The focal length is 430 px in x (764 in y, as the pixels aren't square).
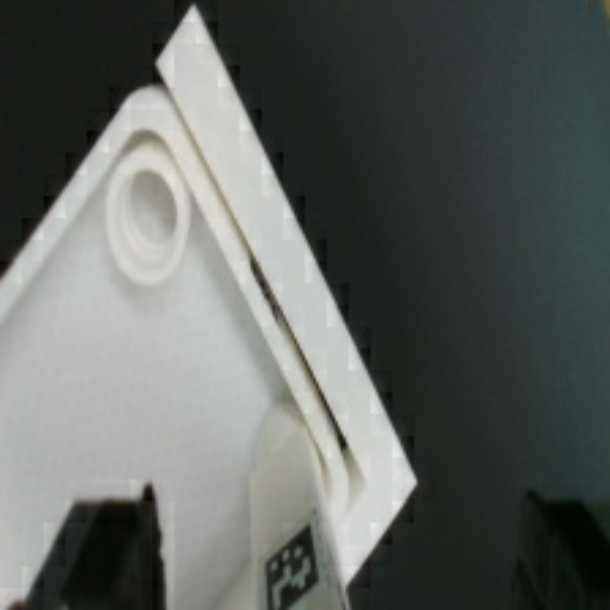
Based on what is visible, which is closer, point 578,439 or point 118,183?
point 118,183

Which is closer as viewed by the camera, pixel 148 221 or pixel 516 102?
pixel 148 221

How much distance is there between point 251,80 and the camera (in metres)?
0.206

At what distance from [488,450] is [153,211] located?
209 millimetres

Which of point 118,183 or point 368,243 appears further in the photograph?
point 368,243

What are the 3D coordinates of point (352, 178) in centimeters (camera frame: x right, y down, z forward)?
(2.2, -3.6, 22.3)

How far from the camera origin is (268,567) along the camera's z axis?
0.168 metres

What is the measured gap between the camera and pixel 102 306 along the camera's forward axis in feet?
0.687

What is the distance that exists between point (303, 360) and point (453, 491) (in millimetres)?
117

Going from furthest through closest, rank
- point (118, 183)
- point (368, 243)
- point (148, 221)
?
point (368, 243) > point (148, 221) > point (118, 183)

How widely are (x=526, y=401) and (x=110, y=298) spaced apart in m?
0.240

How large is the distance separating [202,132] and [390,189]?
10.0 centimetres

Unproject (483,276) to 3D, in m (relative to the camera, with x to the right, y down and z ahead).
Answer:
(0.099, -0.008, 0.246)

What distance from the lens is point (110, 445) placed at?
222 mm

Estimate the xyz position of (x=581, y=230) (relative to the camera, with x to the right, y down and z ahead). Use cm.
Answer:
(15.9, -2.3, 25.3)

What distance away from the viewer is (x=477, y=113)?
0.230 metres

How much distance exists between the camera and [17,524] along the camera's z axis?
0.220 m

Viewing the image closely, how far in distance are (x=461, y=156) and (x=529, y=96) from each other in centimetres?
4.2

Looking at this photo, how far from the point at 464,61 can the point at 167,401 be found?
0.183 meters

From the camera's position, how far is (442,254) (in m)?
0.239

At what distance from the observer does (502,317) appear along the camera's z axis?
253 mm

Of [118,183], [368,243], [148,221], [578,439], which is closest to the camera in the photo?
[118,183]

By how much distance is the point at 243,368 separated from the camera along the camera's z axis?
0.227 metres
